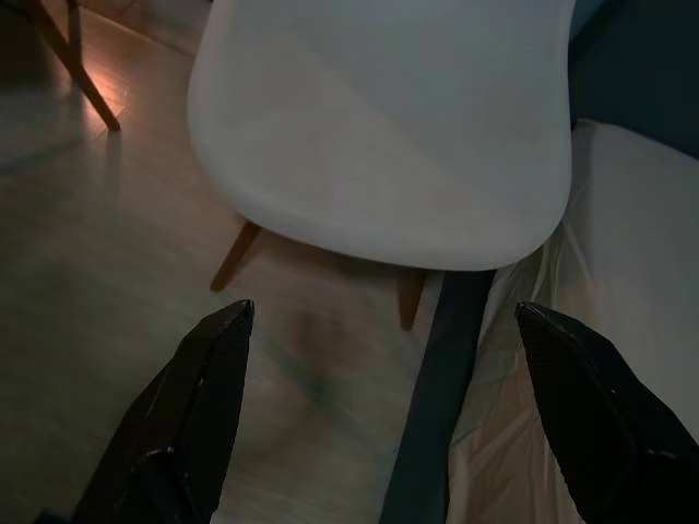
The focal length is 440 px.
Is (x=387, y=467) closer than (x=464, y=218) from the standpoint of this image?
No

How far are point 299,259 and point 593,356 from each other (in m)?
0.84

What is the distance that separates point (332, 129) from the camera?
500 millimetres

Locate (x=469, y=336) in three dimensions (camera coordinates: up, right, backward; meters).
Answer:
(-0.135, 0.196, -0.711)

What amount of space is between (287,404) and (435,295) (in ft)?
1.23

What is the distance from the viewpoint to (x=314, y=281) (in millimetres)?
895

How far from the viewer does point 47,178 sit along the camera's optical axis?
2.797 ft

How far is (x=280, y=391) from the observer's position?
2.621 ft

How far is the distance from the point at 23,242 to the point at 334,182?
0.68m

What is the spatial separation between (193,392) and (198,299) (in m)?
0.80

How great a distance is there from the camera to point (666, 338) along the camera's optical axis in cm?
48.2

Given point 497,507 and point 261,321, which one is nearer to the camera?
point 497,507

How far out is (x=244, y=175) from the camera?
1.489ft

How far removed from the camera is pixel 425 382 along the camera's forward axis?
0.81 metres

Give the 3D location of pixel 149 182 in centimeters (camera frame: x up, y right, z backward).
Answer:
(14.3, -40.3, -89.4)

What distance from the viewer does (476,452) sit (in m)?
0.55

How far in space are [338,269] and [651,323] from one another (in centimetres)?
56.4

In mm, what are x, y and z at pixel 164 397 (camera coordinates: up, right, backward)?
(-24, -31, -74)

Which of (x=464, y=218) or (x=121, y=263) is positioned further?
(x=121, y=263)

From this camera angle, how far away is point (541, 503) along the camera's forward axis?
1.370 feet

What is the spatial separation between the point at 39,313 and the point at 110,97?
476 mm
